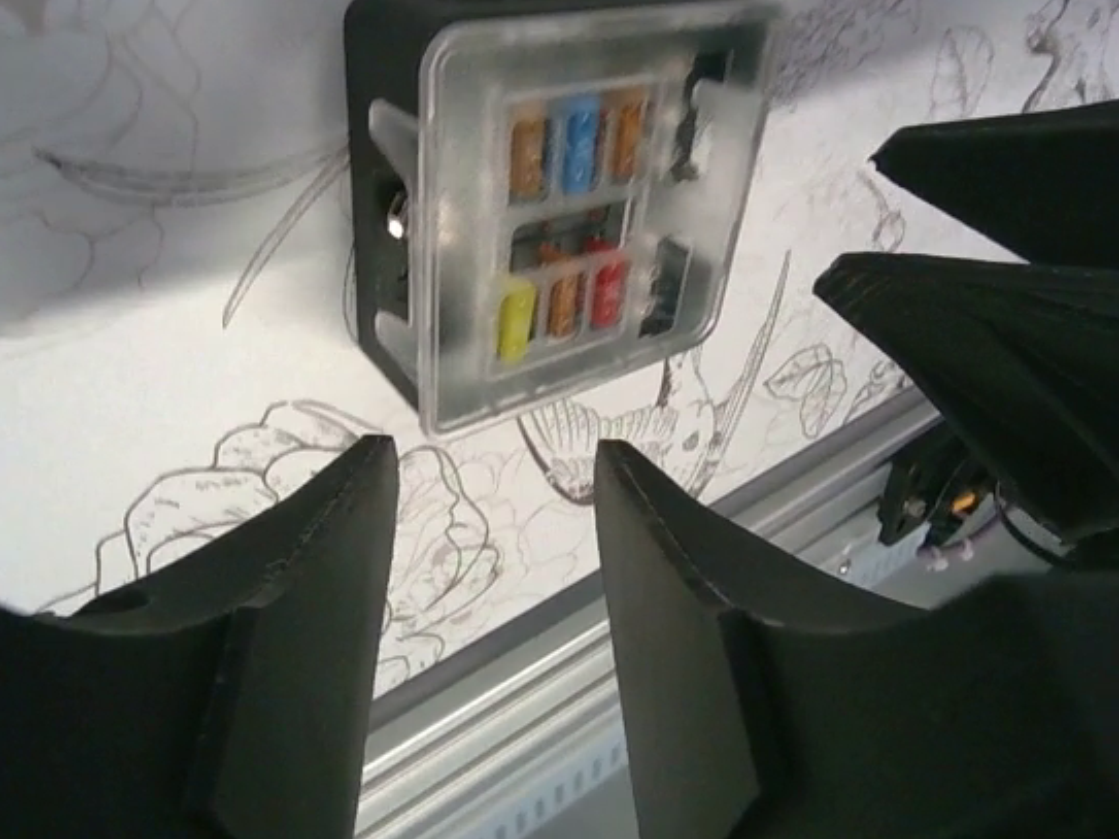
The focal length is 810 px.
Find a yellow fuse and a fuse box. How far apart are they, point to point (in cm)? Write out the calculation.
Yellow fuse: at (522, 295), depth ≈ 16.5 cm
Fuse box: at (553, 137), depth ≈ 15.2 cm
Offset in the image plane ≈ 2.9 cm
Depth offset = 16.5 − 15.2 = 1.3 cm
Straight-line distance = √(offset in the image plane² + depth offset²) = √(2.9² + 1.3²) = 3.2 cm
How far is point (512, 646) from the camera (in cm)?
30.5
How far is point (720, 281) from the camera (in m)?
0.201
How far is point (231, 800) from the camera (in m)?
0.068
